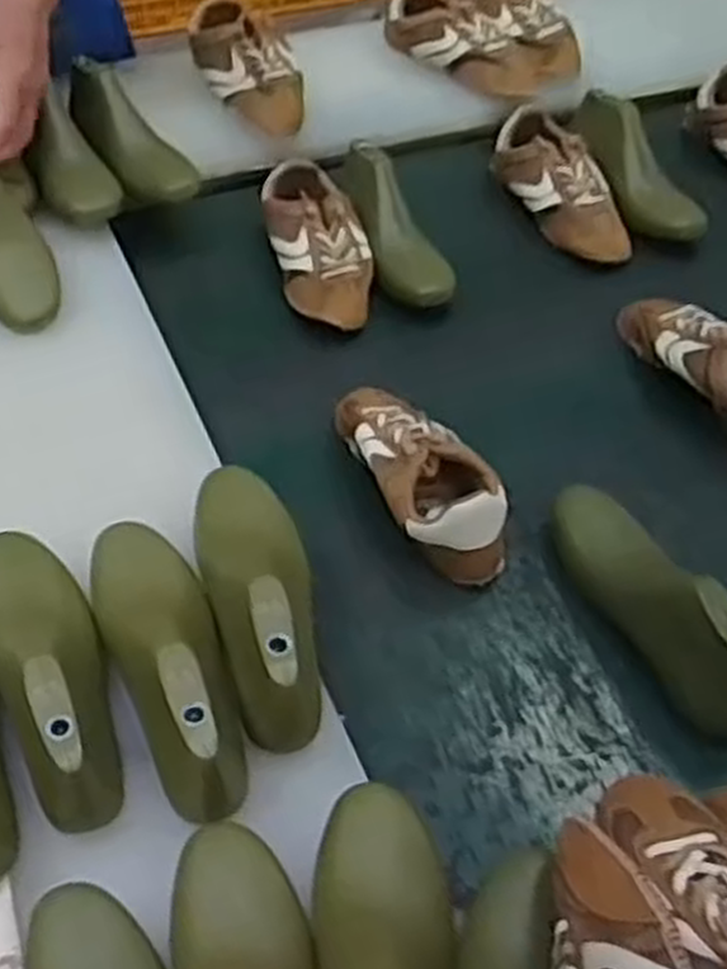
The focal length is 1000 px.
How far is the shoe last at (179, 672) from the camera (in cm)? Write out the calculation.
Edges: (115, 523), (233, 814)
True span: about 20.1 cm
Span in the image = sqrt((233 - 115)^2 + (814 - 523)^2) = 314 px
Depth = focal length * true span / span in the image = 1000 * 20.1 / 314 = 64.0 cm
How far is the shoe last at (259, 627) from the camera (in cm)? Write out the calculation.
Edges: (221, 467), (306, 747)
True span: about 19.8 cm
Span in the image = sqrt((306 - 221)^2 + (747 - 467)^2) = 293 px
Depth = focal length * true span / span in the image = 1000 * 19.8 / 293 = 67.6 cm
